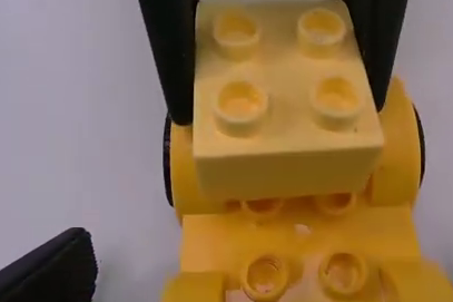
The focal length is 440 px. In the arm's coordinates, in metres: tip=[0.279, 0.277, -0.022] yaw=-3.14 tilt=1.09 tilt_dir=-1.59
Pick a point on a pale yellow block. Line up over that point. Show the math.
Pale yellow block: at (288, 79)
Spot straight below the gripper: (282, 250)
Error right in the image ≈ 0.000 m
Error up in the image ≈ 0.021 m
Image right, in the arm's axes = (cos(yaw), sin(yaw)) = (cos(-3.14), sin(-3.14)) = (-1.000, -0.002)
Image up, in the arm's axes = (-sin(yaw), cos(yaw)) = (0.002, -1.000)
Move = error right · image right + error up · image up = 0.000 · (-1.000, -0.002) + 0.021 · (0.002, -1.000) = (0.000, -0.021) m
Goal = tip + move = (0.279, 0.277) + (0.000, -0.021) = (0.279, 0.256) m
Length of the move = √(0.000² + (-0.021)²) = 0.021 m
Lined up to begin with (within 0.02 m)? 0.021 ≥ 0.02, so no
